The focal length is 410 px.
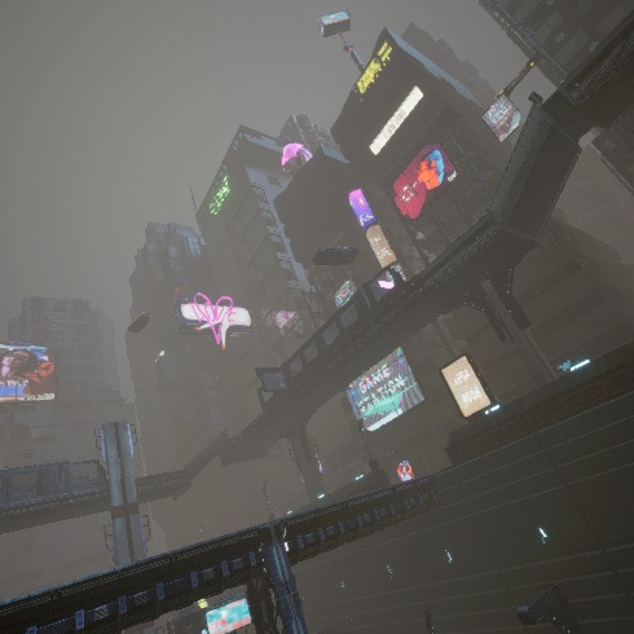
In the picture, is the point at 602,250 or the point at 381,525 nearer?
the point at 381,525

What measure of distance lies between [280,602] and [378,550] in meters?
15.1

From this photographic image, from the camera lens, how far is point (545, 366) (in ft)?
85.4

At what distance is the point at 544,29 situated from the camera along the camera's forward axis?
3359 centimetres

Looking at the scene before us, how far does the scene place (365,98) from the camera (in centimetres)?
5017

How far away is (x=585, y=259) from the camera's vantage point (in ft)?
110

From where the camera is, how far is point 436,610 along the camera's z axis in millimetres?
25919

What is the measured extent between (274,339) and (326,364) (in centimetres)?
3396

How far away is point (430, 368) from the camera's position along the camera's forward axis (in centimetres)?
4373

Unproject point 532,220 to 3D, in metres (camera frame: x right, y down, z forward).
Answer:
(13.83, -6.13, 27.04)

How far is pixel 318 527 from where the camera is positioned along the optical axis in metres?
20.6

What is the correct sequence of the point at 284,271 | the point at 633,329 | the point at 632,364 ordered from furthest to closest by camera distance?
1. the point at 284,271
2. the point at 633,329
3. the point at 632,364

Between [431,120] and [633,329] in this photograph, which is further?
[431,120]

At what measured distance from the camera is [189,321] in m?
67.6

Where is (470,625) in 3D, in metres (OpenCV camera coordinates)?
(9.30, 18.77, 24.11)

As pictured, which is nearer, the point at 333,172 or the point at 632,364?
the point at 632,364

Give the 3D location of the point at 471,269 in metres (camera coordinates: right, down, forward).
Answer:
(10.57, -3.17, 28.62)

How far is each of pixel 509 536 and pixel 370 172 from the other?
40645mm

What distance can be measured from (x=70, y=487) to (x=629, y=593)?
133 feet

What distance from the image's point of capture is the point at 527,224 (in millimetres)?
26882

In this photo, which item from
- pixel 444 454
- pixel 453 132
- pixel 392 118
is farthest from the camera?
pixel 392 118

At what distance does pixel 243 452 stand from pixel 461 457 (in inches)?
1239

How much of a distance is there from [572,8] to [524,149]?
17824 millimetres
